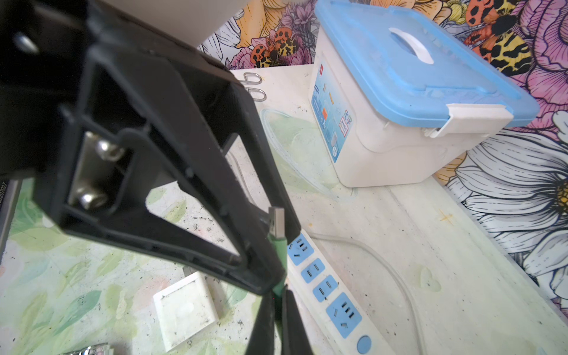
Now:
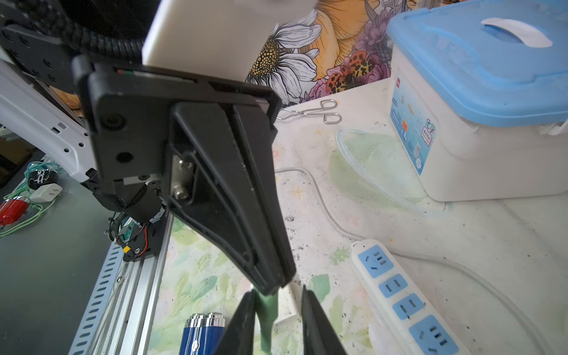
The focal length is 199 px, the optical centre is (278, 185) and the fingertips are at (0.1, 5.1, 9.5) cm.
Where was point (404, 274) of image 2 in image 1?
[322, 257]
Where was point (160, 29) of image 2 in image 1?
out of view
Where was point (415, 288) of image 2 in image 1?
[331, 270]
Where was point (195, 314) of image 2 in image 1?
[61, 352]
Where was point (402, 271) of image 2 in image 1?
[320, 255]
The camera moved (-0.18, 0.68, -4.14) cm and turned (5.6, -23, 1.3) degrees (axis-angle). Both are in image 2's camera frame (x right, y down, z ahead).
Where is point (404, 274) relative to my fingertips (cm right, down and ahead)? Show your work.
In image 1: (322, 257)
Lens distortion: small
Corrected for the turn = (322, 257) rotated by (-5.6, 23, -1.3) degrees = (427, 296)
Shift in x = 427 − 404 = 23 px
Pixels from centre = 427 − 278 = 149 px
Depth = (focal length × move right − pixels from centre × move ahead) ÷ shift = (199 × (-0.18) − 149 × (-4.14)) ÷ 23 = (-35.82 − (-616.86)) ÷ 23 = 581.04 ÷ 23 = 25.3 cm
Right of the camera ≈ 16.0 cm
Down from the camera ≈ 10.5 cm
Offset = (right, down, depth) − fingertips = (16.0, 10.5, 25.3) − (0.1, 5.1, 9.5) = (15.9, 5.4, 15.8) cm
Between the fingers? no
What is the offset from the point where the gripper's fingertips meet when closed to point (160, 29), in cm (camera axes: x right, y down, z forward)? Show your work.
In image 1: out of view, so can't triangulate
Depth ≈ 8.4 cm
Right of the camera ≈ -5.0 cm
Down from the camera ≈ -6.2 cm
Offset = (right, down, depth) − fingertips = (-5.0, -6.2, 8.4) − (0.1, 5.1, 9.5) = (-5.1, -11.3, -1.1) cm
Between the fingers? no
